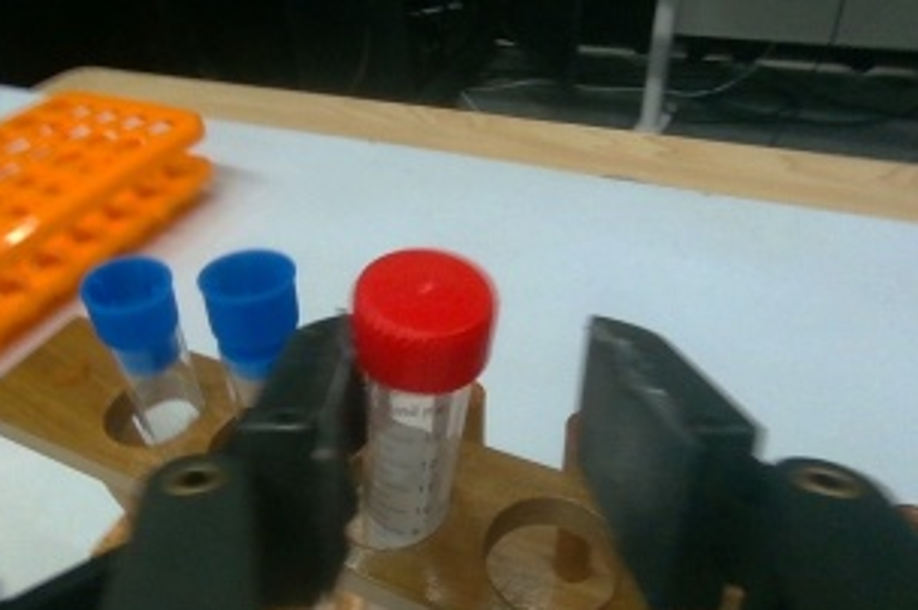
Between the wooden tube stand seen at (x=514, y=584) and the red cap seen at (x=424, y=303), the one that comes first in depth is the red cap.
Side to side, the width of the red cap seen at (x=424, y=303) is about 1.6cm.
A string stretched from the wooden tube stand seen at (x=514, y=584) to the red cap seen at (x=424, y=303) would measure 6.0cm.
